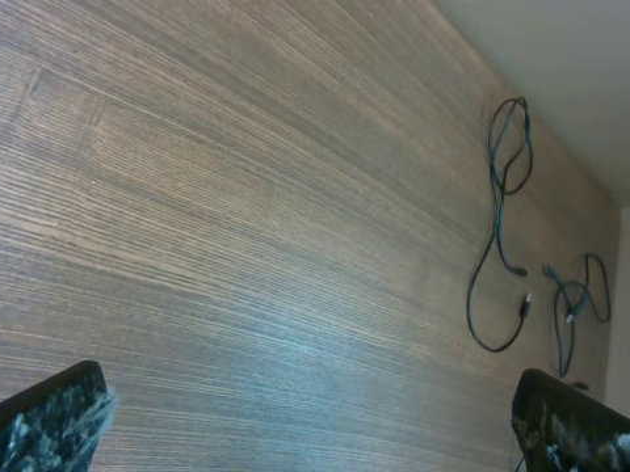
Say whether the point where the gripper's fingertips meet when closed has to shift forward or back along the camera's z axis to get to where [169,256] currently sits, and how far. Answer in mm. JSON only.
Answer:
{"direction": "forward", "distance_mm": 195}

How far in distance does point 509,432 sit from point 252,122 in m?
0.517

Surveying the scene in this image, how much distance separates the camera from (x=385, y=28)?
0.428m

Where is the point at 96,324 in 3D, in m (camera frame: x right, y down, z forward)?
(-0.135, 0.055, 0.261)

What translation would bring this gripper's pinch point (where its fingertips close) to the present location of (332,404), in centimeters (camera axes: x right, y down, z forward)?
(1.6, 11.5, 28.0)

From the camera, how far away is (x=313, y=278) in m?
0.365

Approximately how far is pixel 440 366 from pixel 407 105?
0.286 m

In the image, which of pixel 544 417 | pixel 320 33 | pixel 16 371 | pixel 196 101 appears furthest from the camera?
pixel 320 33

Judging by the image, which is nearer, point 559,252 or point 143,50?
point 143,50

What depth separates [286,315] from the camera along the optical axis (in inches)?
13.65

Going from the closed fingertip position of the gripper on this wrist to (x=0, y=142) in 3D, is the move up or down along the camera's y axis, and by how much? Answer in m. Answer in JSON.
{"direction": "up", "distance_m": 0.086}

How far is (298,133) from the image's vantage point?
1.178 feet

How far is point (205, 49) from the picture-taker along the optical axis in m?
0.309

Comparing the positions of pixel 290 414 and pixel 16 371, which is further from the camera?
pixel 290 414

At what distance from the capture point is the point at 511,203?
574mm

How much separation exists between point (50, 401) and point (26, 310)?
20.2 centimetres

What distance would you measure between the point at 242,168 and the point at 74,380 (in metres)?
0.256

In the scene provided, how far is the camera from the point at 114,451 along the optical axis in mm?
265

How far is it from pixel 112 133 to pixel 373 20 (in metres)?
0.281

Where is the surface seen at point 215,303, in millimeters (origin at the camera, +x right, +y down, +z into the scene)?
(-72, 49, 310)

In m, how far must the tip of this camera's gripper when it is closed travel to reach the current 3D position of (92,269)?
0.215

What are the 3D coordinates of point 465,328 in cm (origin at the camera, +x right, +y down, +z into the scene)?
(17.7, 10.9, 50.1)

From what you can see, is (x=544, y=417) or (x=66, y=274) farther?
(x=66, y=274)

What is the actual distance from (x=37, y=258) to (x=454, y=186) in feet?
1.360

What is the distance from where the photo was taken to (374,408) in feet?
1.331

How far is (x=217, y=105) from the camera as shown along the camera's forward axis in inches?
12.37

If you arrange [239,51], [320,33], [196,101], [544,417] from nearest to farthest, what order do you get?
[544,417]
[196,101]
[239,51]
[320,33]
